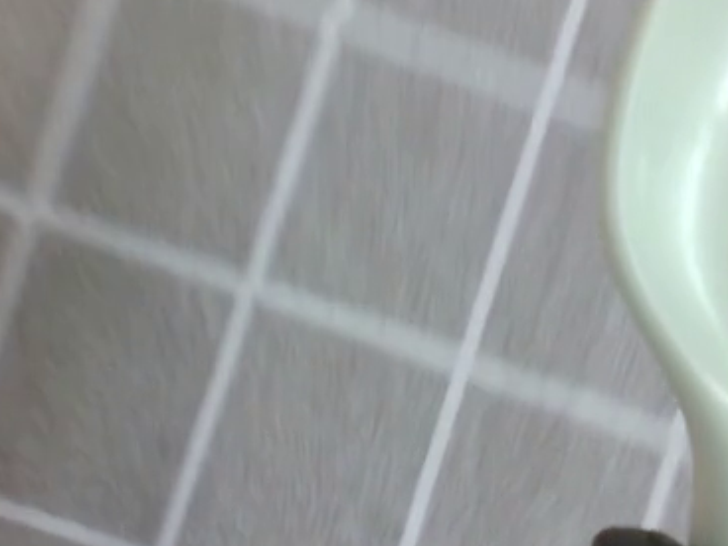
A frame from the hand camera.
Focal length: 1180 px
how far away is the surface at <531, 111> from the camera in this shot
0.20 metres.
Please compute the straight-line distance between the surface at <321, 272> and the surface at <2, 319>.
0.05 metres.
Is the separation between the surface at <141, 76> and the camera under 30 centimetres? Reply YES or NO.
YES.
